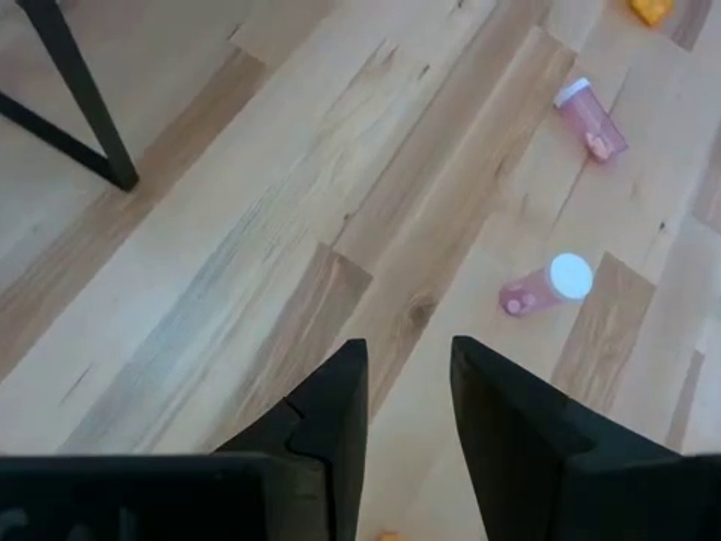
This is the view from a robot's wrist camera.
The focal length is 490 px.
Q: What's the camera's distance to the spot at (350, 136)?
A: 32.9 centimeters
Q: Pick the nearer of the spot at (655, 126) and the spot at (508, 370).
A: the spot at (508, 370)
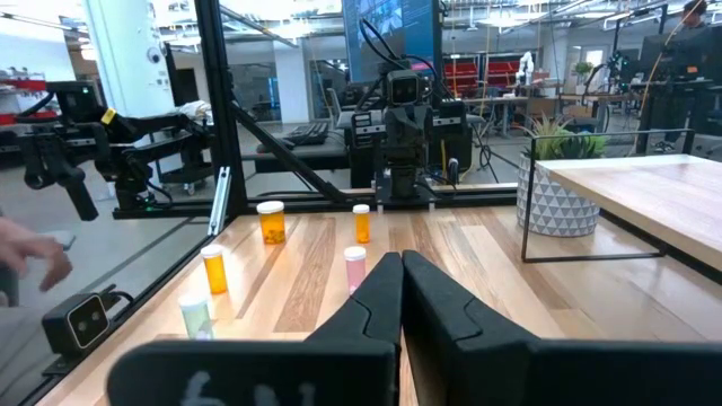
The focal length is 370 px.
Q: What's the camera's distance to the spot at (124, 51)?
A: 335.0 centimeters
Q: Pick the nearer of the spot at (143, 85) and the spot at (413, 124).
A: the spot at (413, 124)
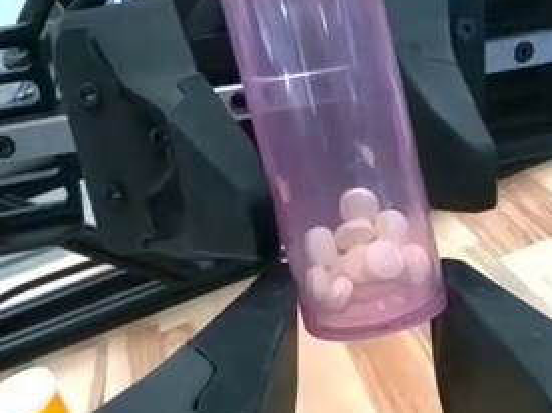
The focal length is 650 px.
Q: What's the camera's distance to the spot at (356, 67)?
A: 9.2 centimeters
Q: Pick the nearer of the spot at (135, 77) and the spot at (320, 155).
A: the spot at (320, 155)
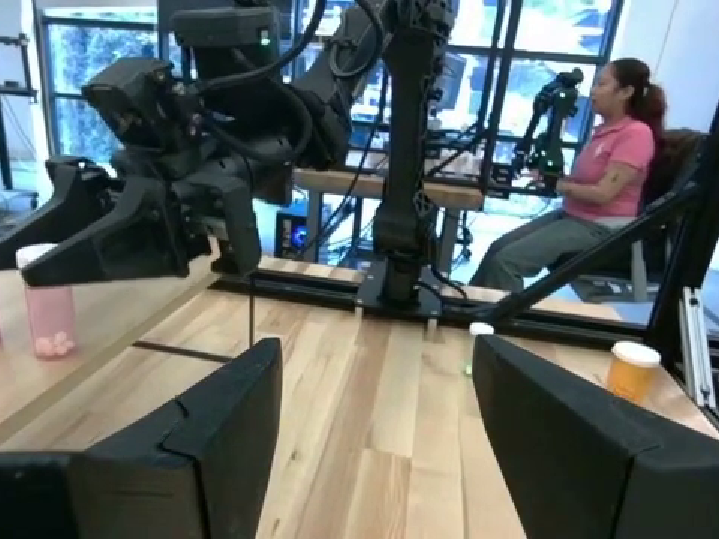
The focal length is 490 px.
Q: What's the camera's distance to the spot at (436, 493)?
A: 40.4 centimeters
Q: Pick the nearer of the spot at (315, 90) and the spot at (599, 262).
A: the spot at (315, 90)
